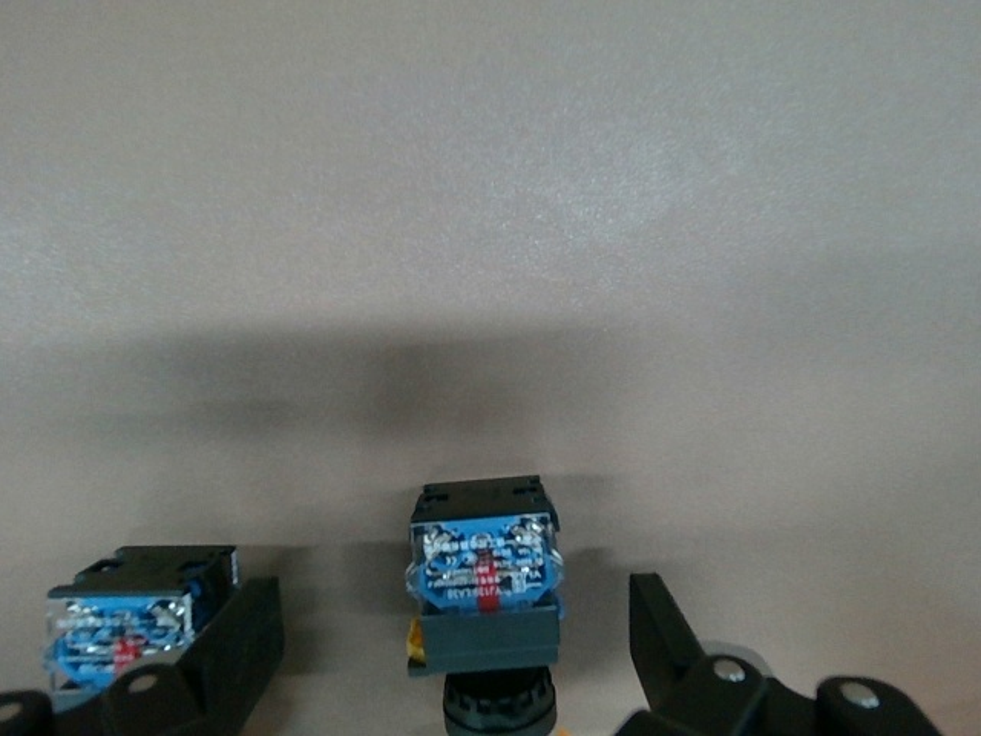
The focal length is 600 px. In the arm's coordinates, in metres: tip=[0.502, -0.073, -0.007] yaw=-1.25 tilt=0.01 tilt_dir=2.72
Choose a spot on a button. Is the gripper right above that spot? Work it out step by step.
Button: at (482, 591)
Where the gripper would land: (455, 586)
Offset right in the image ≈ 0.008 m
Offset up in the image ≈ 0.010 m
Image right, in the arm's axes = (cos(yaw), sin(yaw)) = (cos(-1.25), sin(-1.25)) = (0.315, -0.949)
Image up, in the arm's axes = (-sin(yaw), cos(yaw)) = (0.949, 0.315)
Move = offset right × image right + offset up × image up = 0.008 × (0.315, -0.949) + 0.010 × (0.949, 0.315) = (0.012, -0.004) m
New position = tip + move = (0.502, -0.073) + (0.012, -0.004) = (0.514, -0.077) m
Distance to move = √(0.012² + (-0.004)²) = 0.013 m
Lined up (within 0.02 m)? 0.013 < 0.02, so yes
